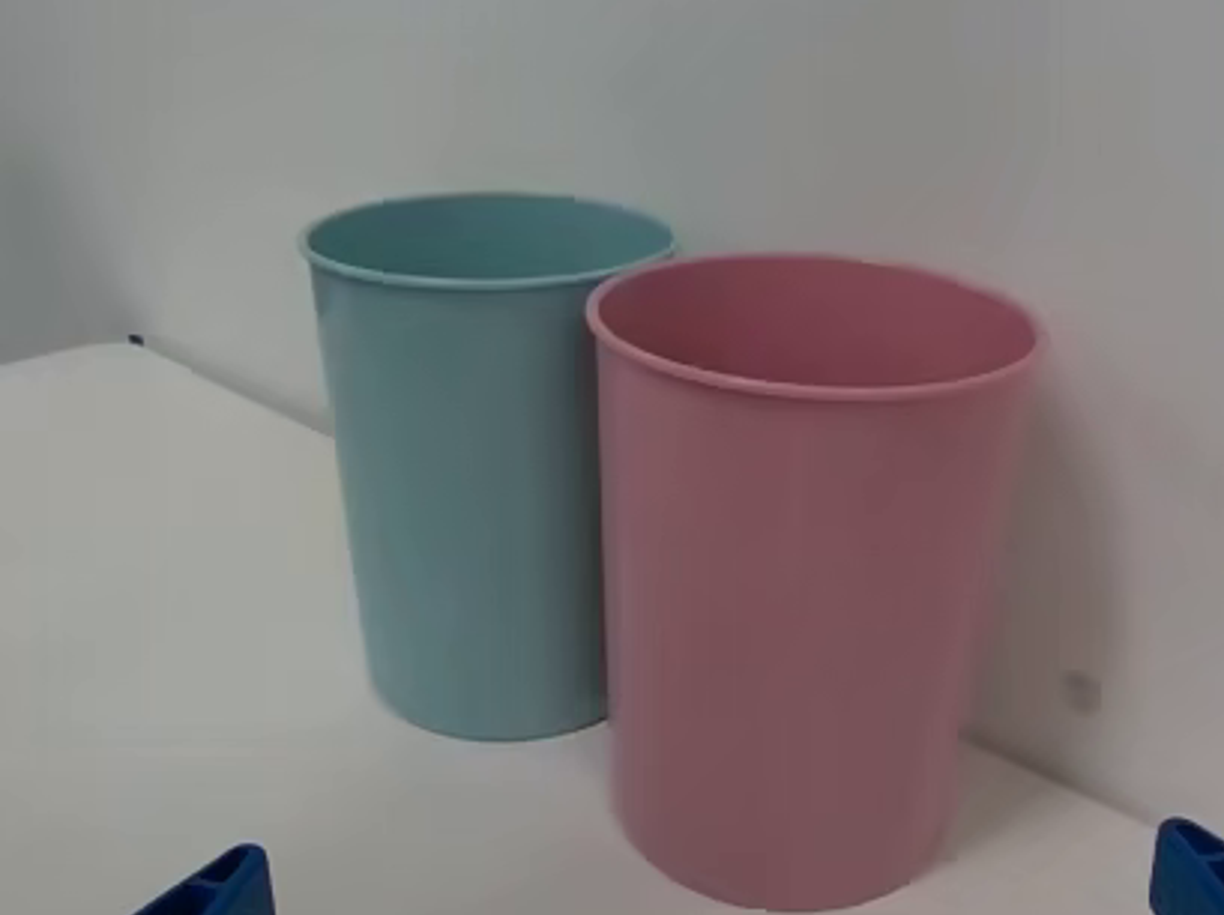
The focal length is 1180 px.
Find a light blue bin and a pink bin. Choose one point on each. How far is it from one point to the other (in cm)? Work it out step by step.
Light blue bin: pixel (462, 369), depth ≈ 45.7 cm
Pink bin: pixel (806, 515), depth ≈ 37.7 cm
Difference in the image plane ≈ 13.9 cm
Depth difference = 45.7 - 37.7 = 8.0 cm
Straight-line distance = √(difference in the image plane² + depth difference²) = √(13.9² + 8.0²) = 16.0 cm
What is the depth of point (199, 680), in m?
0.58
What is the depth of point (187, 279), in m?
0.92
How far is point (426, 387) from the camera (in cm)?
46.2
